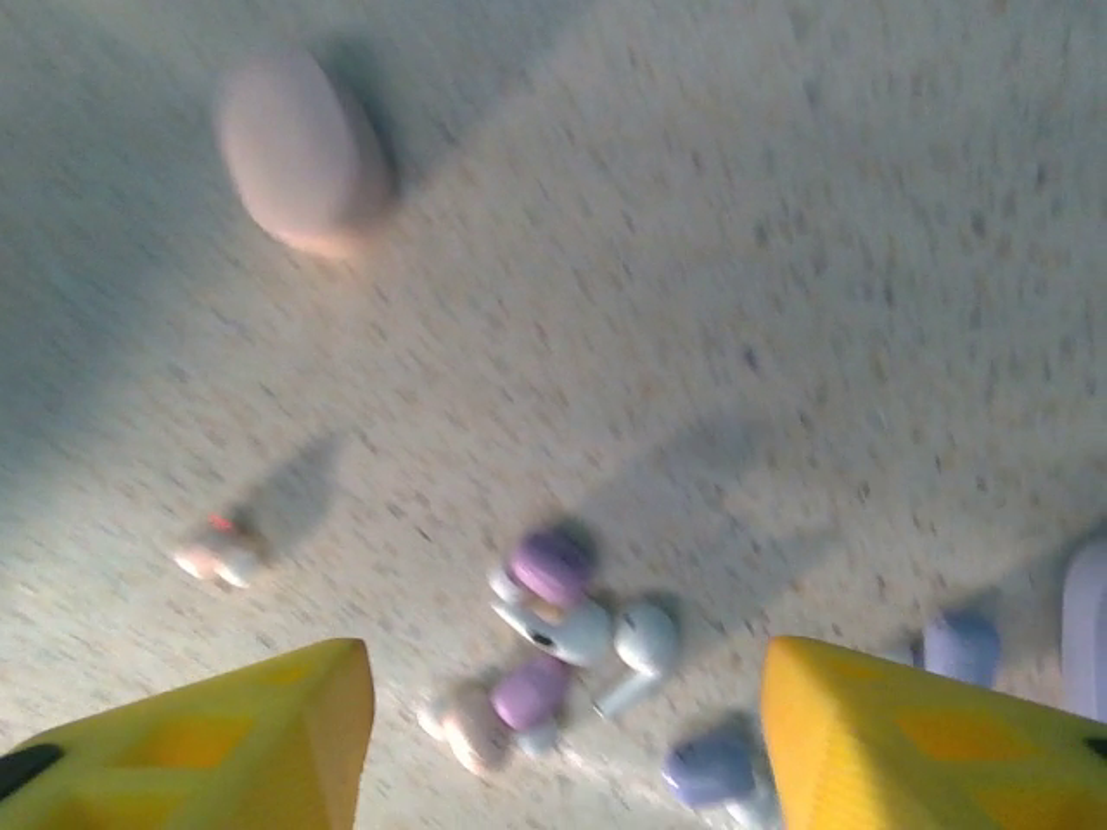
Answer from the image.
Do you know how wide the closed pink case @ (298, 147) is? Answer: Maybe 60 mm.
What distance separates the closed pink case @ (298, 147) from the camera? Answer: Roughly 187 mm.
